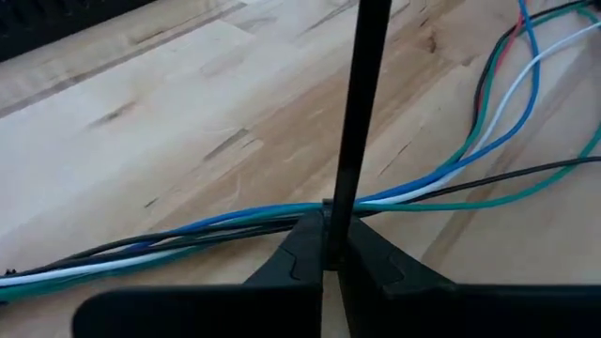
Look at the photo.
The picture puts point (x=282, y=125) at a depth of 16 cm.
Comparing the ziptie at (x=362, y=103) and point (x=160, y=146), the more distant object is point (x=160, y=146).
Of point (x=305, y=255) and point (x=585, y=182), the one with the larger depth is point (x=585, y=182).
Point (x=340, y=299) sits 11 cm from the camera.
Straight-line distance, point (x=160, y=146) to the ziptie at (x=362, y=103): 13 cm.
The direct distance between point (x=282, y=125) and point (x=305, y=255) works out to 10 cm.
